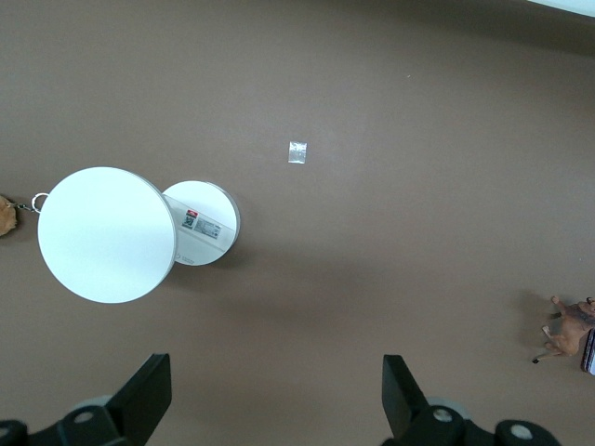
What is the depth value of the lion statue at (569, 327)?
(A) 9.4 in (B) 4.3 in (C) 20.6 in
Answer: C
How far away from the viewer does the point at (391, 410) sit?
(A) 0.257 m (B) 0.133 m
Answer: B
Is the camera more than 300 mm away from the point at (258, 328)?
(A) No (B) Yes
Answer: B
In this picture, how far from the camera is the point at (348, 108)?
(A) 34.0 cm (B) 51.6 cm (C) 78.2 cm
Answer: B
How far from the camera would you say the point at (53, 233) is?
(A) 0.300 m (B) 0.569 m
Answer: A
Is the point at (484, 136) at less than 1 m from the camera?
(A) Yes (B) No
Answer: A
